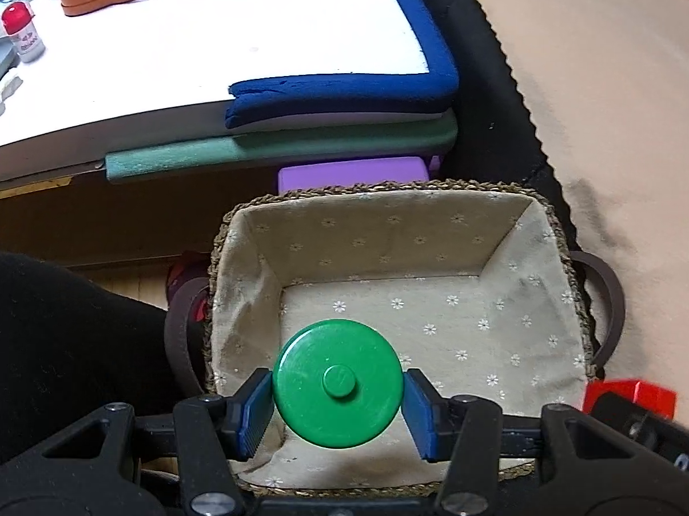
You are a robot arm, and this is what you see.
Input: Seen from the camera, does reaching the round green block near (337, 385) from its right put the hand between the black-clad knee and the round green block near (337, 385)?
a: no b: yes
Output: a
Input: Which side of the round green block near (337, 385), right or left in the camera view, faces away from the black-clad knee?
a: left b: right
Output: b
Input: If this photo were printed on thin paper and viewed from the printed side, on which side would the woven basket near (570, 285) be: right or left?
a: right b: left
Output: a
